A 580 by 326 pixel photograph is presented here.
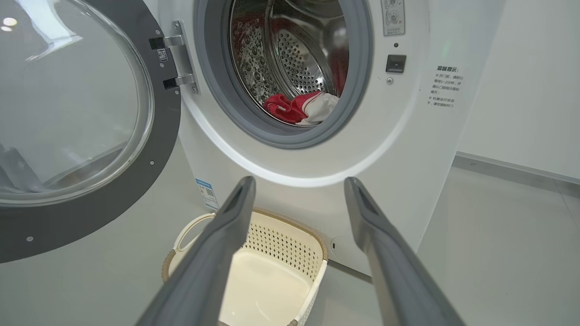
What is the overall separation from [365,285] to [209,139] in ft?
1.527

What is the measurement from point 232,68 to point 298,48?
0.967 feet

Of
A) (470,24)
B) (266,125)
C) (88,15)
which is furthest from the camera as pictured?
(266,125)

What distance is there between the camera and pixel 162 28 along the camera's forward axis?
41.5cm

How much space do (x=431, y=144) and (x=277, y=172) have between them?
28.2 centimetres

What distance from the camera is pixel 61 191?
1.068 feet

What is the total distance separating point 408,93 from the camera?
27.8cm

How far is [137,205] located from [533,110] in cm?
124.8

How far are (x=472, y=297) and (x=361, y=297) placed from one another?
9.38 inches

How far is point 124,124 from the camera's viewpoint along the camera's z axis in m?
0.383

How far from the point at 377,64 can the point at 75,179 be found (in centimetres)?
46.8

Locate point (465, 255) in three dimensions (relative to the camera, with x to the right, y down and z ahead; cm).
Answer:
(43.0, 22.8, 54.8)

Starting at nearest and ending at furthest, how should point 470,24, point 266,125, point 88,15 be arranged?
point 470,24 < point 88,15 < point 266,125

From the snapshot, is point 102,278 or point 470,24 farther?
point 102,278

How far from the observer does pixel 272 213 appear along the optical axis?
50.8 centimetres

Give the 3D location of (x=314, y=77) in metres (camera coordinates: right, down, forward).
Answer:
(0.074, -0.263, 0.699)

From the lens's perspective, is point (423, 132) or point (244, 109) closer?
point (423, 132)

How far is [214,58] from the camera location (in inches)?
16.84

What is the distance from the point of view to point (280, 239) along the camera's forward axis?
0.515 metres

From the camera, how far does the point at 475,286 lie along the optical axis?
1.598 ft

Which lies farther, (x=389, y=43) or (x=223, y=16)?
(x=223, y=16)

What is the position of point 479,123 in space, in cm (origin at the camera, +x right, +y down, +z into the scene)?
(61.3, -12.9, 72.3)

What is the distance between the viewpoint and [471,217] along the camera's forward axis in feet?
2.122
